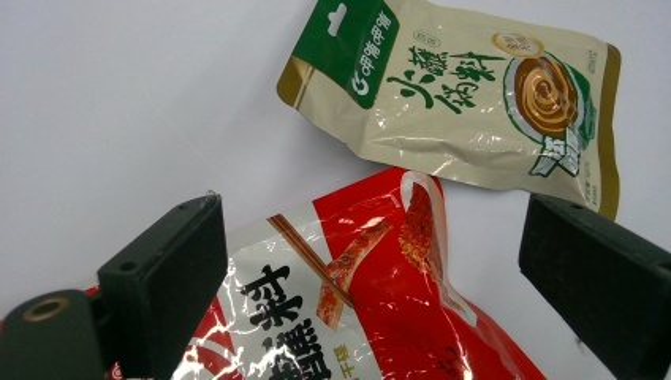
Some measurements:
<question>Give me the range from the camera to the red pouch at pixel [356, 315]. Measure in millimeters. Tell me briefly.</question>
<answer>Measured from the camera, the red pouch at pixel [356, 315] is 144 millimeters away.</answer>
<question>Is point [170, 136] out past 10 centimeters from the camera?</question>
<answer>yes</answer>
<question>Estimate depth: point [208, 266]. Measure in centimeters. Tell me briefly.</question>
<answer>In this image, the depth of point [208, 266] is roughly 8.4 centimeters.</answer>
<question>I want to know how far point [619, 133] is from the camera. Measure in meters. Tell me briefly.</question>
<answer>Point [619, 133] lies at roughly 0.187 meters from the camera.</answer>
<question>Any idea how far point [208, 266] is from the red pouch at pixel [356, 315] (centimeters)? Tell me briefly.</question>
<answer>The straight-line distance between point [208, 266] and the red pouch at pixel [356, 315] is 8.0 centimeters.</answer>
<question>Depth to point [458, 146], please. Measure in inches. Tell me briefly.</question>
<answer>Relative to the camera, point [458, 146] sits at a depth of 6.6 inches.</answer>
